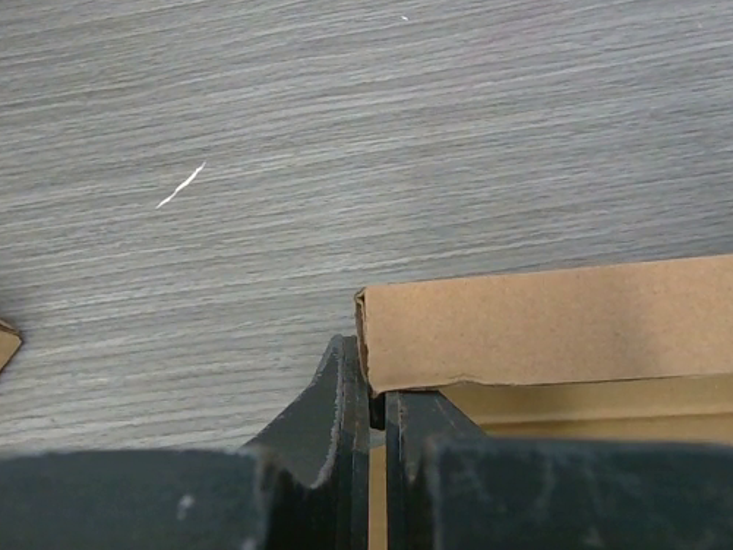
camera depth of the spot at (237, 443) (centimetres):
19.4
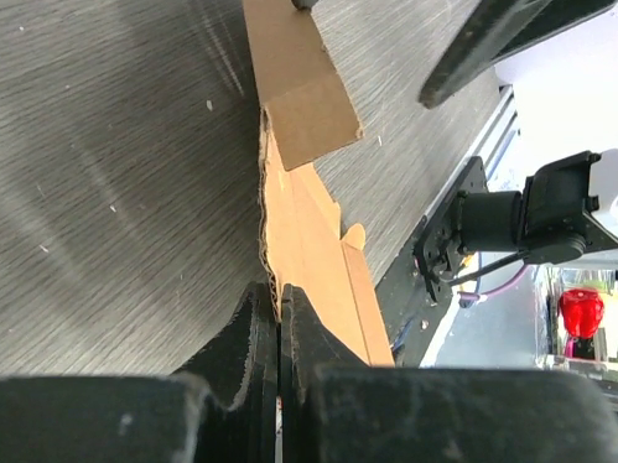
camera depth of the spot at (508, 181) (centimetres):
70.6
